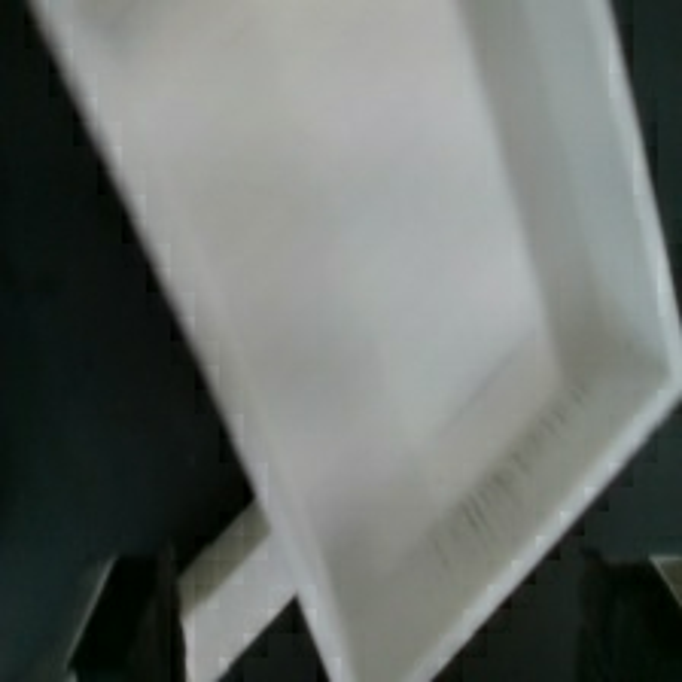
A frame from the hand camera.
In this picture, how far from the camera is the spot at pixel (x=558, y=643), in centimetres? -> Approximately 27.1 centimetres
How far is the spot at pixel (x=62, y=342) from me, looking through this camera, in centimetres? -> Approximately 20.3 centimetres
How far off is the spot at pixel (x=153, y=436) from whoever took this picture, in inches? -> Approximately 8.5 inches
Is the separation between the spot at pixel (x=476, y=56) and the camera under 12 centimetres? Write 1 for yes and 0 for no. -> 0
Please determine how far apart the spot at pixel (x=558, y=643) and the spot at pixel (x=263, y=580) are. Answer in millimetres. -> Approximately 173 millimetres
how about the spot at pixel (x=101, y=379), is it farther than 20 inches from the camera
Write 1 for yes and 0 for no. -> 0
